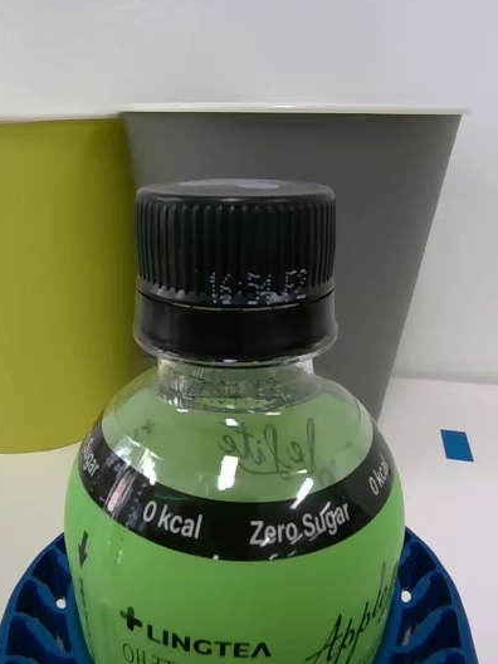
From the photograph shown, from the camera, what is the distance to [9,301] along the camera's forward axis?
305 millimetres

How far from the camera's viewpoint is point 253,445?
80 mm

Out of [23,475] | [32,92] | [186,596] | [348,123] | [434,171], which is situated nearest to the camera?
[186,596]

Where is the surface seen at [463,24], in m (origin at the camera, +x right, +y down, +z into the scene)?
(0.151, -0.216, 0.362)

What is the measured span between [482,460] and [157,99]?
0.382 metres

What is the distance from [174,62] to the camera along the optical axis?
0.402 m

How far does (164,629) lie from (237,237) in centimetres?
6.2

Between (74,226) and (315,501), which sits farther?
(74,226)

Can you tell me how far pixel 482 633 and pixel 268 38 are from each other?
41.0cm

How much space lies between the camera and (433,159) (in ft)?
0.837

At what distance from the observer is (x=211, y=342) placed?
80mm

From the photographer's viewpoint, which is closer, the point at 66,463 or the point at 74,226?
the point at 74,226

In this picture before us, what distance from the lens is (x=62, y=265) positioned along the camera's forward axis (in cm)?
30.9

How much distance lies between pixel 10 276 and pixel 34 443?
0.436 ft

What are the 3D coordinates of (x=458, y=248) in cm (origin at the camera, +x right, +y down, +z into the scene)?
(17.6, -7.0, 42.6)

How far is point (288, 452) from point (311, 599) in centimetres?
2.3

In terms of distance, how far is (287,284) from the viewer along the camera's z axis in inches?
3.11

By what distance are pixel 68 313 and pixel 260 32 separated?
0.844ft

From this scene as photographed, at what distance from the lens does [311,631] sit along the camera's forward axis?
2.97 inches

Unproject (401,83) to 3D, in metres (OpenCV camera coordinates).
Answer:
(0.114, -0.186, 0.383)

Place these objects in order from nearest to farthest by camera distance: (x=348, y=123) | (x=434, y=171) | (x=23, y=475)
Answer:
(x=348, y=123)
(x=434, y=171)
(x=23, y=475)

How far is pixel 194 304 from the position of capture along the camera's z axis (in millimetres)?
79

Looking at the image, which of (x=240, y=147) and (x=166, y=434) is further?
(x=240, y=147)
